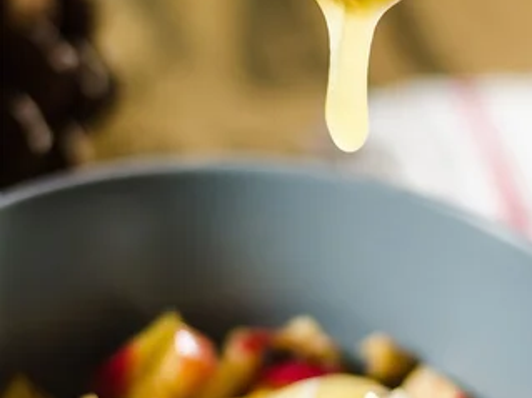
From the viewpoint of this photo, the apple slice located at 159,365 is 20.8 in away.
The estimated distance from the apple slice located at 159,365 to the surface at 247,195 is 2.5 in.
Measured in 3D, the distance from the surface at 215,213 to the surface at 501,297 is 3.5 in.
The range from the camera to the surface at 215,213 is 22.3 in.
